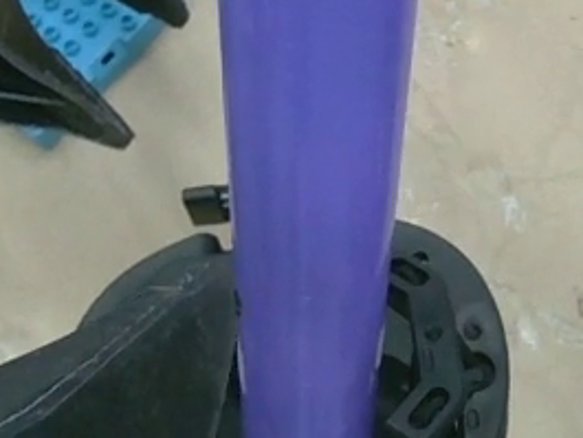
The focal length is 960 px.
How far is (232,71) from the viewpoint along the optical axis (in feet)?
0.562

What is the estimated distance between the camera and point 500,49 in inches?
23.15

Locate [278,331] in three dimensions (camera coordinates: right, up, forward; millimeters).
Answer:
(-2, -23, 203)

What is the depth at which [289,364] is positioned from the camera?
208 millimetres

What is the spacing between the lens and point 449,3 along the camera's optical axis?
0.605 m

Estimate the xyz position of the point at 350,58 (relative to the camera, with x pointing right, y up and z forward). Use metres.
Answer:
(0.010, 0.027, 0.159)

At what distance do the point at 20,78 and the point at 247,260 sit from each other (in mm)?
228

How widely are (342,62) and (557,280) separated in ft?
1.323

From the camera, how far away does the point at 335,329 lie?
201 millimetres

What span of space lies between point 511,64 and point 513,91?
0.019 meters

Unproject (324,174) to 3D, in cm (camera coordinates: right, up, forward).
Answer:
(0.7, 0.8, 17.5)

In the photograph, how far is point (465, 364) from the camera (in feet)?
0.733

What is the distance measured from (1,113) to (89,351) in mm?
326

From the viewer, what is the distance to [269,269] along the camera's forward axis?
0.194 meters

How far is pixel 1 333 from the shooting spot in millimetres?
570

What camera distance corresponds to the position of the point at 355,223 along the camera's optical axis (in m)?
0.184

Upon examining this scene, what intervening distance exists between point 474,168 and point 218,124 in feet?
0.514
